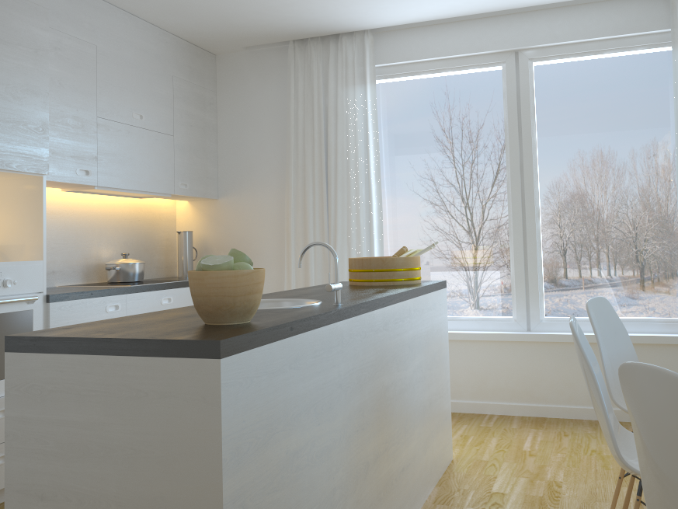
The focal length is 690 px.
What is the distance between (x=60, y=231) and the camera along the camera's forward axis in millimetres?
4336

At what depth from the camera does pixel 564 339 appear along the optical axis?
14.7 feet

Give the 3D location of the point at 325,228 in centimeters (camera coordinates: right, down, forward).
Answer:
(-10, -19, 499)

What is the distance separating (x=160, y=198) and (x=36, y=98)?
199 cm

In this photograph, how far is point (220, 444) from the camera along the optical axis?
150cm

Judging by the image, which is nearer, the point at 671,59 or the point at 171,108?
the point at 671,59

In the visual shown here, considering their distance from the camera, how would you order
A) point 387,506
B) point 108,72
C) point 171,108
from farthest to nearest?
point 171,108, point 108,72, point 387,506

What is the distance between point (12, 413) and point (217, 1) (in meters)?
3.18

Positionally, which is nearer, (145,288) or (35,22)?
(35,22)

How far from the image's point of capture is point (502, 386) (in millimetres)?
4665

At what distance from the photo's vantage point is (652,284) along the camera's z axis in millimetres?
4409

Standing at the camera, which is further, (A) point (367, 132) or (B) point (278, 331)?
(A) point (367, 132)

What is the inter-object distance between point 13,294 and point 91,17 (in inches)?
69.5

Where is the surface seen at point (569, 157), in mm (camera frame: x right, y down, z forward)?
(1546, -651, 4564)

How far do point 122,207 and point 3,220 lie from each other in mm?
1392

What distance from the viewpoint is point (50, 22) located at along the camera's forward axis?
373cm

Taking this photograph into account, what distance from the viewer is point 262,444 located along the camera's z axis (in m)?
1.67

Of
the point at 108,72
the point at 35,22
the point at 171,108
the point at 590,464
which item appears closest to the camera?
the point at 35,22

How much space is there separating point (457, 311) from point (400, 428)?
2151mm

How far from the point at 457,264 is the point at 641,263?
119cm

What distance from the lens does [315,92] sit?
5.02m

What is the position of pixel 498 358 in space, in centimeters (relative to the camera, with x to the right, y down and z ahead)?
(107, 70, 467)

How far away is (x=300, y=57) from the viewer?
5083 millimetres
